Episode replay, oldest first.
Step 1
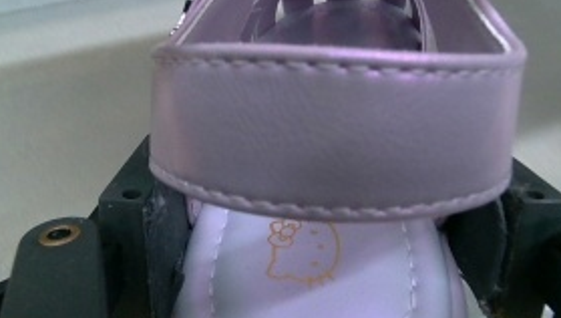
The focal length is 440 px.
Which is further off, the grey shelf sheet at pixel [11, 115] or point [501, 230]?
The grey shelf sheet at pixel [11, 115] is further.
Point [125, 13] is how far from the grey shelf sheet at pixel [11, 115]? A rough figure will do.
It comes to 0.09m.
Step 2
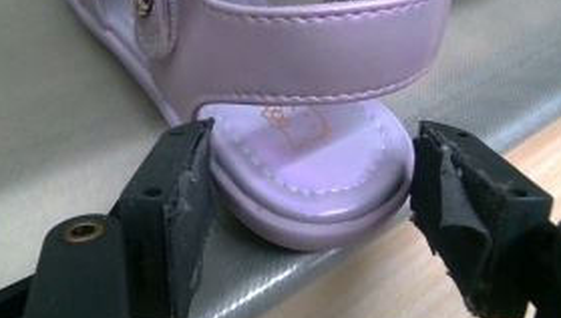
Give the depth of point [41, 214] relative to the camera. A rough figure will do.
The depth is 0.11m.
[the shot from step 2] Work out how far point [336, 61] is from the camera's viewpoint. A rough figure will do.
The camera is 0.06m from point [336, 61].
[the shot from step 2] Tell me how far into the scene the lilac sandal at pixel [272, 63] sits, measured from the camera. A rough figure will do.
0.06m from the camera.
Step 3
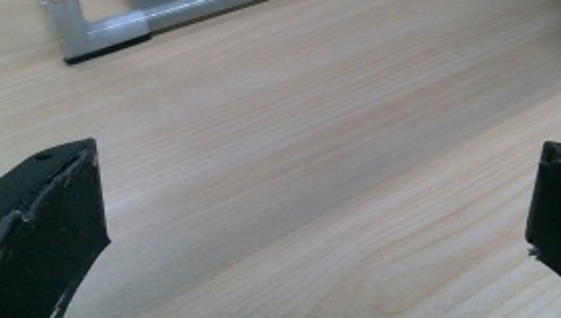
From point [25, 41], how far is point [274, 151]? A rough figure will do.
It comes to 0.12m.
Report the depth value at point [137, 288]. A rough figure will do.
0.13m from the camera.
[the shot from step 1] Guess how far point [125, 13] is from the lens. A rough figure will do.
That's 0.24m.
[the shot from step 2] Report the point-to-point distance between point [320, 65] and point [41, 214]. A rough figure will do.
Straight line: 0.09m.
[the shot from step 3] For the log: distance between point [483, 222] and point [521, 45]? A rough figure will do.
It comes to 0.10m.
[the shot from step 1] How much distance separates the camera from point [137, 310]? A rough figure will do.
It's roughly 0.08m from the lens.
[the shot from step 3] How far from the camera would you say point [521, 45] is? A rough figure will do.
0.21m, roughly.
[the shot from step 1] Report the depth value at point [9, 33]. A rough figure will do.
I'd say 0.23m.
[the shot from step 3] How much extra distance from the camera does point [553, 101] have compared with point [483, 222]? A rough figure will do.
It's 0.04m deeper.
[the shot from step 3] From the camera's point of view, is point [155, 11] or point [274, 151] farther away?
It's point [155, 11].
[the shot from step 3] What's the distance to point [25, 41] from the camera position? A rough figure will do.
Depth: 0.18m.
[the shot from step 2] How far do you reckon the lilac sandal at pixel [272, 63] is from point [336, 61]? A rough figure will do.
Around 0.01m.
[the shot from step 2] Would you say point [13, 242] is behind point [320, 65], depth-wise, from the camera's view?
Yes
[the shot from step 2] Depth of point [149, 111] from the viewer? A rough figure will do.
0.14m, roughly.
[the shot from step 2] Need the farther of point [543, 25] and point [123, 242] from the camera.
Point [543, 25] is the farther one.
